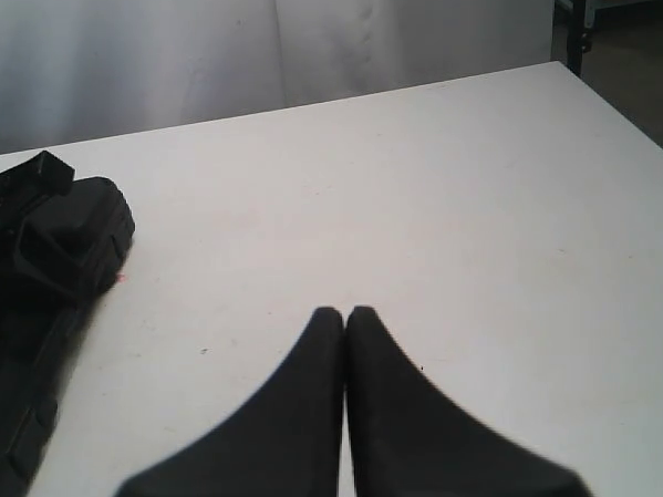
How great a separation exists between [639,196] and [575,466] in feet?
0.824

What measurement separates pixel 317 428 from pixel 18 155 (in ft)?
2.383

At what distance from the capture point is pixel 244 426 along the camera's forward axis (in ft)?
0.233

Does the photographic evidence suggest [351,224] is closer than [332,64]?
Yes

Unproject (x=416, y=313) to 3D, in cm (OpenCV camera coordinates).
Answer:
(5.8, 4.4, 37.0)

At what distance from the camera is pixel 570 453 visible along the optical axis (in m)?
0.281

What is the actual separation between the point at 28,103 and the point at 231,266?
58.5 cm

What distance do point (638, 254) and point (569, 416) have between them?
15.1cm

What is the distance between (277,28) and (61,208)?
0.443 m

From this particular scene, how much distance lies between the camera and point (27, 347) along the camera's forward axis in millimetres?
339

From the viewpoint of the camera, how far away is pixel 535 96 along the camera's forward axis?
1.966 feet

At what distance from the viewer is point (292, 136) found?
1.996 ft

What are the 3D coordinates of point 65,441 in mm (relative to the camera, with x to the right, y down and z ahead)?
(-157, 113, 331)

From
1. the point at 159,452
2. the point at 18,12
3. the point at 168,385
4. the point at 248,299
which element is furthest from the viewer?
the point at 18,12

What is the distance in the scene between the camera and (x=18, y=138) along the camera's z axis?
856mm

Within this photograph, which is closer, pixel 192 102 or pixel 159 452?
pixel 159 452

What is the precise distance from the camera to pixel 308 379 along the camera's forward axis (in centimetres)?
8.5

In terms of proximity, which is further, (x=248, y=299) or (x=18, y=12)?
(x=18, y=12)

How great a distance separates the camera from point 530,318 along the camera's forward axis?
35.3 centimetres

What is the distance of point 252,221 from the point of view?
0.485 m

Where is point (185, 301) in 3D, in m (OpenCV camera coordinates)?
(-0.110, 0.040, 0.415)

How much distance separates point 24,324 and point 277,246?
0.186 metres

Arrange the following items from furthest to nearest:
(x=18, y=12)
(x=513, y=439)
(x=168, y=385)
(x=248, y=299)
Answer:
(x=18, y=12)
(x=248, y=299)
(x=168, y=385)
(x=513, y=439)
